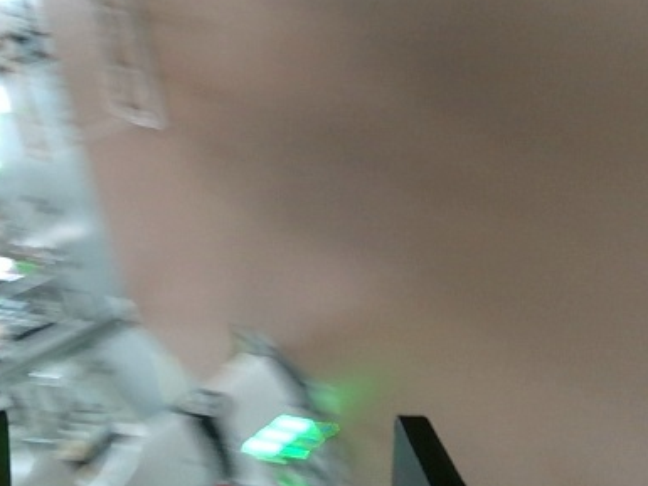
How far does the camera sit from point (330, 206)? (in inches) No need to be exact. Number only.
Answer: 27
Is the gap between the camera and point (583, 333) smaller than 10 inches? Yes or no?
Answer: no
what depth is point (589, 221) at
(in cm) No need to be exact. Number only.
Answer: 45
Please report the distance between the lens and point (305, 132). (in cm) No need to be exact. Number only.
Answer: 66
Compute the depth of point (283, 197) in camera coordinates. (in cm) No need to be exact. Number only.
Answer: 74
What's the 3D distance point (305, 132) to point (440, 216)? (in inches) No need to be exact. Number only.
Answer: 7
